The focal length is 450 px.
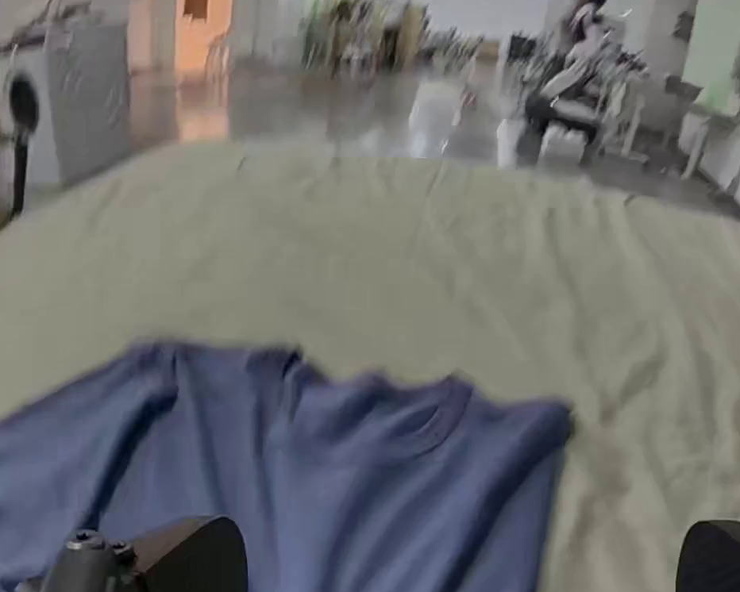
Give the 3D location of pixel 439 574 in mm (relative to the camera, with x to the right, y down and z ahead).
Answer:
(34, 164, 232)

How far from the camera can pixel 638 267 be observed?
2.005ft

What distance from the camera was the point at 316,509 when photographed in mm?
266

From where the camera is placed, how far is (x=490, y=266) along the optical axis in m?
0.57

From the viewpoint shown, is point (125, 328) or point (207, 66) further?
point (207, 66)

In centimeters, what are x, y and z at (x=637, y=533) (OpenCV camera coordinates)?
(18.4, 17.3, 25.4)

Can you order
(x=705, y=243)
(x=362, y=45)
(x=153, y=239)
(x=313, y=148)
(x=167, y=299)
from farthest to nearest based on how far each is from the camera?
(x=362, y=45)
(x=313, y=148)
(x=705, y=243)
(x=153, y=239)
(x=167, y=299)

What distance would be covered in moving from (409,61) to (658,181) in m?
4.56

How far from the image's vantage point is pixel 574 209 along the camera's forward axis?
2.617 ft

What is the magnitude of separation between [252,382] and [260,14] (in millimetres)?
7014

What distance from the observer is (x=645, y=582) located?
0.726 ft

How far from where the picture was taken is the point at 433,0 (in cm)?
585.3

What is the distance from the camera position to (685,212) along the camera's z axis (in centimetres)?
89.3

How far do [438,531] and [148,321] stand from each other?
1.143 ft

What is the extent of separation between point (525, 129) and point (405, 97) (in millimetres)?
1457

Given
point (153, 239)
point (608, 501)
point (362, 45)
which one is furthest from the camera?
point (362, 45)

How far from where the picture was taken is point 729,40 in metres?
2.57

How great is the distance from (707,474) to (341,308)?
0.39 meters

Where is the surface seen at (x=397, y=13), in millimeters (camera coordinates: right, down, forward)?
(226, -4236, 5965)

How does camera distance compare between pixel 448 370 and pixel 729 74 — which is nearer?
pixel 448 370

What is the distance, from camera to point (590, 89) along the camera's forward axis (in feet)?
11.96

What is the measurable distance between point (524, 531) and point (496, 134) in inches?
150.60
